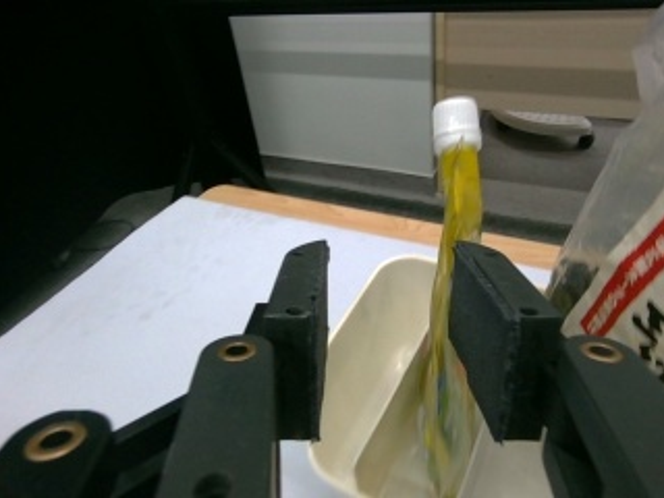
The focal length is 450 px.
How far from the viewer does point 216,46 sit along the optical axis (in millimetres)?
1292

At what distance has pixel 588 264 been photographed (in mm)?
194

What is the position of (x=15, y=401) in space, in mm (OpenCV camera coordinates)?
(-257, 124, 374)

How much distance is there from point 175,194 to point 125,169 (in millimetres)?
217

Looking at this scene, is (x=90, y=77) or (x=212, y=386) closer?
(x=212, y=386)

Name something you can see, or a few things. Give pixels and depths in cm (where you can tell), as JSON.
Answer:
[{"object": "cream tray", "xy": [380, 343], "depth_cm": 31.5}, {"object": "white cap", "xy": [457, 123]}]

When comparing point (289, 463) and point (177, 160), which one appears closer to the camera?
point (289, 463)

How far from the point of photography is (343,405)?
0.282m

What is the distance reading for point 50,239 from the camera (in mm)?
1402

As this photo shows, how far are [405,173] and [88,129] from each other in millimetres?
1028

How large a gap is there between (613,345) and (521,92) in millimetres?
1368

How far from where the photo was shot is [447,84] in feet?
4.408

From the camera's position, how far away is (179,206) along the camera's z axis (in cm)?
57.6

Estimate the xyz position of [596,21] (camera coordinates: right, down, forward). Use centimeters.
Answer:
(65.4, -56.1, 107.7)

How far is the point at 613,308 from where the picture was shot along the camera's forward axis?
0.175 metres

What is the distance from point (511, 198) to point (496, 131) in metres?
0.504

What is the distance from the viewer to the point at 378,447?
0.827ft

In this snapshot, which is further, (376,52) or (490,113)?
(490,113)
